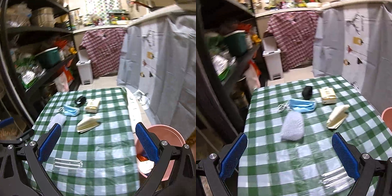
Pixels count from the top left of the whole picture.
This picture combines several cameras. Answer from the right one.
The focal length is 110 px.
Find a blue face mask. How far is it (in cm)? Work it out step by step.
Position in the image: (302, 105)
Opposite edges: (287, 104), (315, 107)
Size in the image = sqrt((315 - 287)^2 + (107 - 104)^2) = 28 px
True size ≈ 9.5 cm
Distance = focal length * true size / size in the image = 110 * 9.5 / 28 = 37.3 cm
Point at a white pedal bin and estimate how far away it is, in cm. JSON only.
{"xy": [272, 65], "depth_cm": 115.7}
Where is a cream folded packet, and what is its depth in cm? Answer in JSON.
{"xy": [337, 117], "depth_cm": 30.1}
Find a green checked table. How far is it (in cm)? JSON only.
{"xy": [308, 165], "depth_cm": 22.8}
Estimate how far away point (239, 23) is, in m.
0.695
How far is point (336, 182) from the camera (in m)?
0.180
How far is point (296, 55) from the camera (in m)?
1.311
